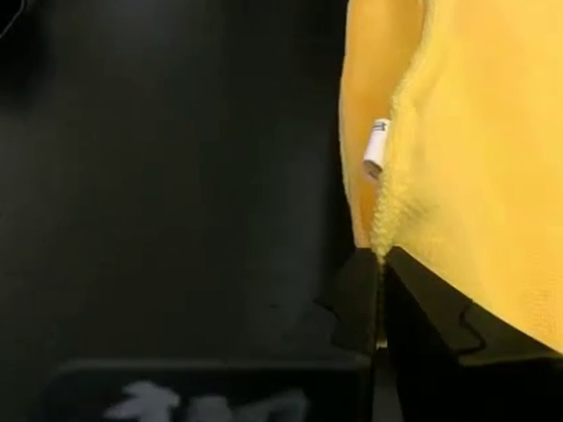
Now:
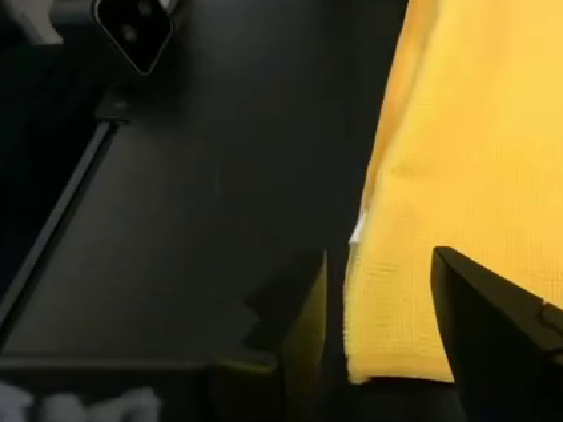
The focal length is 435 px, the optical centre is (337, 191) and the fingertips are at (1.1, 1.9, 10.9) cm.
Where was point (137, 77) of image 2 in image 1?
out of view
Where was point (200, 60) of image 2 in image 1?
[58, 43]
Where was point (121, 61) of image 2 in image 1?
out of view
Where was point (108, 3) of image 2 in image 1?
out of view
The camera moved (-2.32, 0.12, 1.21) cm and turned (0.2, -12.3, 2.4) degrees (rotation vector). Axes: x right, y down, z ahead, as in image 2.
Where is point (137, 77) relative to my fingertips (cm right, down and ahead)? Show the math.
Same point in image 1: out of view, so can't triangulate
Depth by eye ≈ 21.9 cm
Right of the camera = (x - centre x) × depth / focal length = (137 - 337) × 21.9 / 435 = -10.1 cm
Down from the camera = (y - centre y) × depth / focal length = (77 - 191) × 21.9 / 435 = -5.7 cm
From the fingertips = (right, down, depth) - fingertips = (-10.1, -5.7, 21.9) - (1.1, 1.9, 10.9) = (-11.2, -7.6, 11.0) cm
Is that point where the fingertips would close? no
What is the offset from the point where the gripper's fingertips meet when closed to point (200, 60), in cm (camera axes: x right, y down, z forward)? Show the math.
Same point in image 1: (58, 43)
Lens distortion: small, but the point shifts too little to triangulate reliably
Depth by eye ≈ 23.1 cm
Right of the camera = (x - centre x) × depth / focal length = (200 - 337) × 23.1 / 435 = -7.3 cm
Down from the camera = (y - centre y) × depth / focal length = (60 - 191) × 23.1 / 435 = -7.0 cm
From the fingertips = (right, down, depth) - fingertips = (-7.3, -7.0, 23.1) - (1.1, 1.9, 10.9) = (-8.4, -8.9, 12.2) cm
Is that point where the fingertips would close? no
